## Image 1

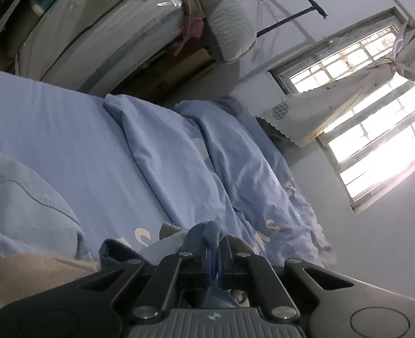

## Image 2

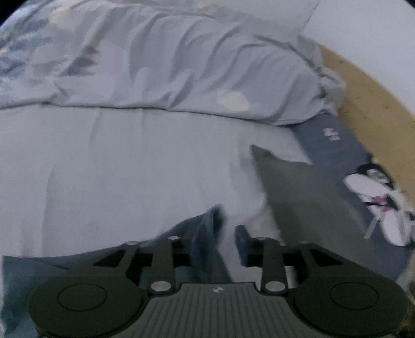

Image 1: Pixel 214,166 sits 30.5 inches from the camera.
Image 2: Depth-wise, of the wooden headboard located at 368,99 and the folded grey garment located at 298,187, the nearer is the folded grey garment.
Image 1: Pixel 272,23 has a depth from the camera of 45.3 inches.
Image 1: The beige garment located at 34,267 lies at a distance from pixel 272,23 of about 58.0 inches.
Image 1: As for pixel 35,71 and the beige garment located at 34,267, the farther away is pixel 35,71.
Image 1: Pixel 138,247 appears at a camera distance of 13.1 inches.
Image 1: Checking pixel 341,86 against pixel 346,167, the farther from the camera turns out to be pixel 346,167.
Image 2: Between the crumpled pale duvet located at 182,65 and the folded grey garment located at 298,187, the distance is 17.8 inches.
